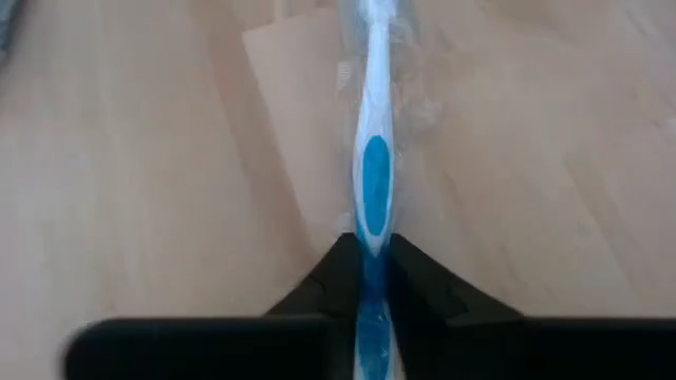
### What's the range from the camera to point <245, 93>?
11.5 cm

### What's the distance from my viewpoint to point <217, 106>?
11.4 cm

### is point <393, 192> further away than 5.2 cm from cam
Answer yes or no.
yes

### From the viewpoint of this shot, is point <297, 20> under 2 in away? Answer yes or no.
no

